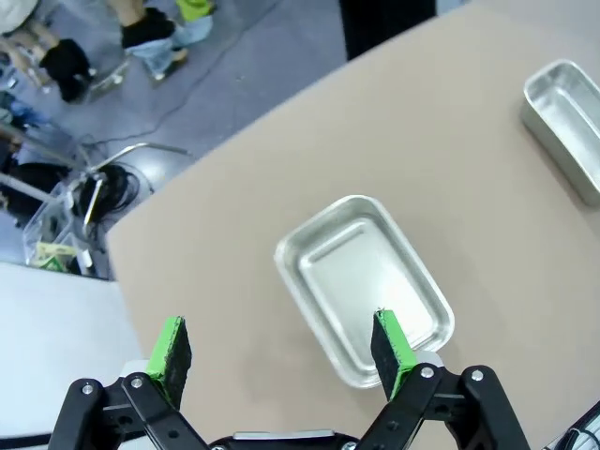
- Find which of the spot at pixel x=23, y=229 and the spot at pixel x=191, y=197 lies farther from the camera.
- the spot at pixel x=23, y=229
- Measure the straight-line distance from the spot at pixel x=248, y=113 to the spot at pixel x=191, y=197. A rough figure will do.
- 1.2 metres
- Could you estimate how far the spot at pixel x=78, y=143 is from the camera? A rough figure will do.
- 2.0 metres
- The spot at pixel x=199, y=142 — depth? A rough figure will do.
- 1.6 metres
